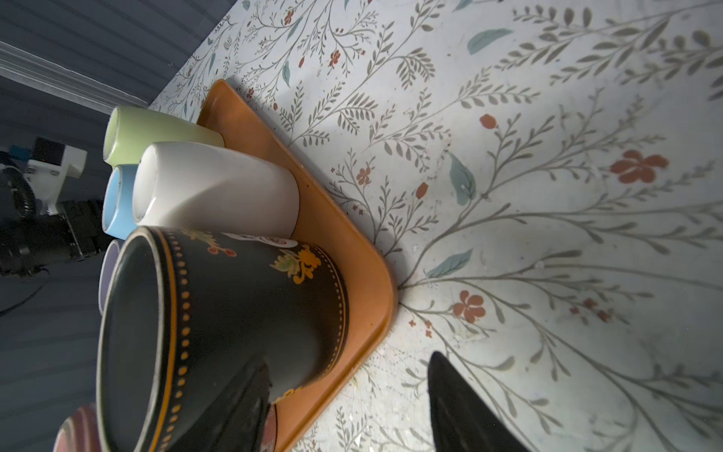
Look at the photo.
If you ran np.flipud on the photo, which side would the blue mug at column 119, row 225 appear on, right or left?
left
If someone said the camera shows the blue mug on the gripper's right, would you agree or disagree?
disagree
